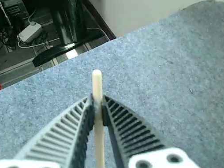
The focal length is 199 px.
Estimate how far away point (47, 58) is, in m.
1.285
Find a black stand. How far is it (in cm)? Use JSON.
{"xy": [61, 5], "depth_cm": 106.8}
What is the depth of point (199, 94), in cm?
41.1
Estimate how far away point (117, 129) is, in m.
0.098
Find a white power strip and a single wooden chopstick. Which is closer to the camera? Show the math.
White power strip: pixel (30, 32), depth ≈ 137.9 cm
Single wooden chopstick: pixel (97, 80), depth ≈ 12.5 cm
Compare the depths: 12.5 < 137.9
Closer to the camera: single wooden chopstick
